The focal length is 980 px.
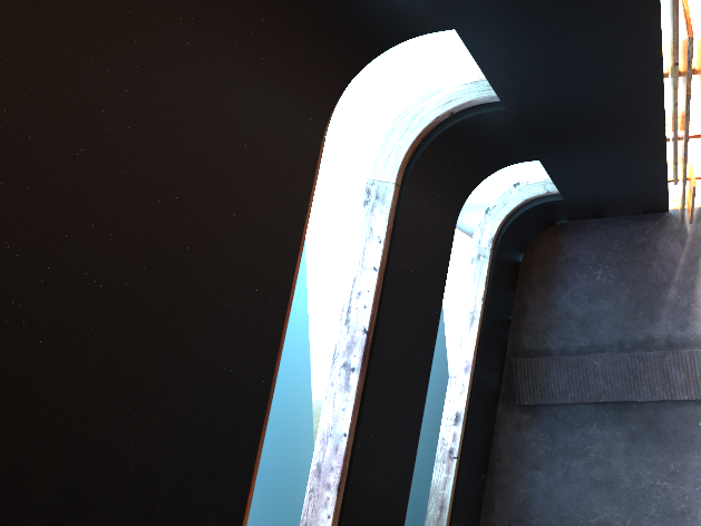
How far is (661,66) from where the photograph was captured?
5042 mm

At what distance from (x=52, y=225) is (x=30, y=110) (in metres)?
0.35

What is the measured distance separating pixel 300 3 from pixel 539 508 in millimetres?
7638

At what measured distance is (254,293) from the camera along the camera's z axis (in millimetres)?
4046

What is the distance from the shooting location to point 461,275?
1409cm

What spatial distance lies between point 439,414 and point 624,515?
2369 millimetres

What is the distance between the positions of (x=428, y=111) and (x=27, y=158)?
3.56 metres

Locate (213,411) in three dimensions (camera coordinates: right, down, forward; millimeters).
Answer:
(-525, 554, 3889)

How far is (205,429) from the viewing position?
3.85 metres

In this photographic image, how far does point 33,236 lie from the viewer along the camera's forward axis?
2.59 meters

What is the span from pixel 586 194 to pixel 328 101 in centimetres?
481

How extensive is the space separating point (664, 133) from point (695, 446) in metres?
4.31

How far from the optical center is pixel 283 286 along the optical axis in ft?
14.2

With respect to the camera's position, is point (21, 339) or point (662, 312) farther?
point (662, 312)

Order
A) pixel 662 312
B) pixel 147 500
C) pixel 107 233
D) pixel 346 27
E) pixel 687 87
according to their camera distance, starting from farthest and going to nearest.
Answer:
pixel 662 312, pixel 687 87, pixel 346 27, pixel 147 500, pixel 107 233

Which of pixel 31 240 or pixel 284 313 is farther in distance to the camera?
pixel 284 313

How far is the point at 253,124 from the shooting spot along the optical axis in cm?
373

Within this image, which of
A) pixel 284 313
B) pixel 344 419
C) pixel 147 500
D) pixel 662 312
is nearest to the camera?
pixel 147 500

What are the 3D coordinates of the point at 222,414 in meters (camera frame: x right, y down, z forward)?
(-0.50, 0.57, 3.97)

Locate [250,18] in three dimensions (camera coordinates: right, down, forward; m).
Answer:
(-0.36, -0.87, 3.42)

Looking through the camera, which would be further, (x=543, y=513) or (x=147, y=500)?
(x=543, y=513)

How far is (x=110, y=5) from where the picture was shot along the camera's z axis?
268 cm

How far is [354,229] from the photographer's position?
939cm
